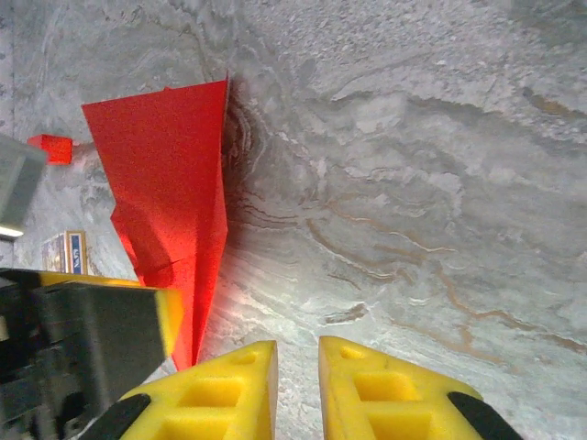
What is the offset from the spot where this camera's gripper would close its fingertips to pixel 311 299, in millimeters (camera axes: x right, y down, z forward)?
(7, 4, 88)

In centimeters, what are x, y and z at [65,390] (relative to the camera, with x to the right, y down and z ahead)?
(-9.5, 7.1, 14.6)

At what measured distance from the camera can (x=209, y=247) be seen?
8.59 inches

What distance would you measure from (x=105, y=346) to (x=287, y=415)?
3.93 inches

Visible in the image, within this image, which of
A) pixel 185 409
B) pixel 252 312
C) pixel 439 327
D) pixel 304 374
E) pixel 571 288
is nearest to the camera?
pixel 185 409

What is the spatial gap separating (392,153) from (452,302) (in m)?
0.065

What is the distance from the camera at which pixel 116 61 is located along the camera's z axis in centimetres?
33.1

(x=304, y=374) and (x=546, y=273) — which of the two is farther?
(x=304, y=374)

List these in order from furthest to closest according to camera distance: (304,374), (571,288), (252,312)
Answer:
(252,312) → (304,374) → (571,288)

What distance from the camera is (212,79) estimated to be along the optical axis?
9.26 inches

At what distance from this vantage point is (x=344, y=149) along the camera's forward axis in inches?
6.63

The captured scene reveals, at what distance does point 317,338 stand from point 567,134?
0.132m

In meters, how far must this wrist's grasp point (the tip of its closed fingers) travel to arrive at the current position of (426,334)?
0.072

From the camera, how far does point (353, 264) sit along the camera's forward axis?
0.541 ft

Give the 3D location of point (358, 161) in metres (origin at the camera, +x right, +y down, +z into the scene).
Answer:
(0.029, -0.027, 0.164)

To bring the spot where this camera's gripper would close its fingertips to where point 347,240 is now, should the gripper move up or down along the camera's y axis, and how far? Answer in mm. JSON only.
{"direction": "up", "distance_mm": 26}

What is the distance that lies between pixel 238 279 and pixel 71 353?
0.307 feet

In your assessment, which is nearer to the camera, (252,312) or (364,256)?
(364,256)

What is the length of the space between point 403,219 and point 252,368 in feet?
0.321

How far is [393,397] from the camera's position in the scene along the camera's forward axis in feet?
0.238

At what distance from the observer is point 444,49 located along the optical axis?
138 mm

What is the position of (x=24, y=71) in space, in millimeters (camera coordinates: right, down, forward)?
(-421, -233, 552)

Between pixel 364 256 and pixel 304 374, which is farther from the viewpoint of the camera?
pixel 304 374

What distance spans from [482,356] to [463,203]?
5.6cm

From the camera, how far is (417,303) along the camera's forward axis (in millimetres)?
145

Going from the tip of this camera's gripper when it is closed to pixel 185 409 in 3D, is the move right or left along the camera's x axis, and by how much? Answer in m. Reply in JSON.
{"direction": "left", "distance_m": 0.020}

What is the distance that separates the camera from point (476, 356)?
131 millimetres
